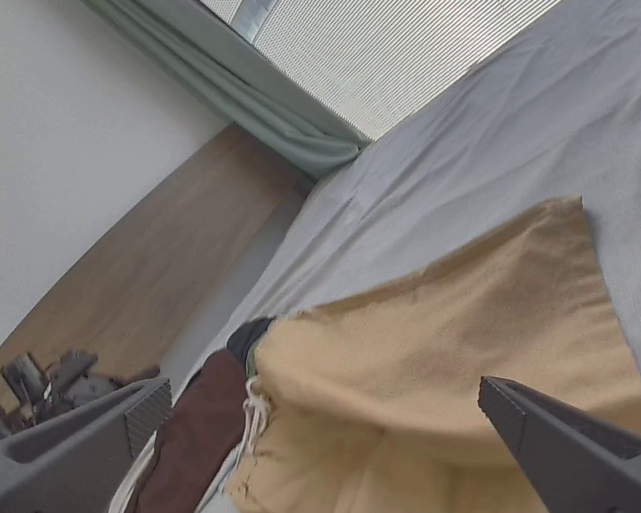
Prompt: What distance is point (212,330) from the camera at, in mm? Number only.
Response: 1053

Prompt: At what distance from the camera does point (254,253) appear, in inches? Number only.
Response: 47.9

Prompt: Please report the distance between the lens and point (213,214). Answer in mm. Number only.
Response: 1195

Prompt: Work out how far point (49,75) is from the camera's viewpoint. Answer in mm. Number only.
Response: 971

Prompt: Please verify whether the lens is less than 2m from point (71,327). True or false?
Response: true

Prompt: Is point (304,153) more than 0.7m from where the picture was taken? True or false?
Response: true

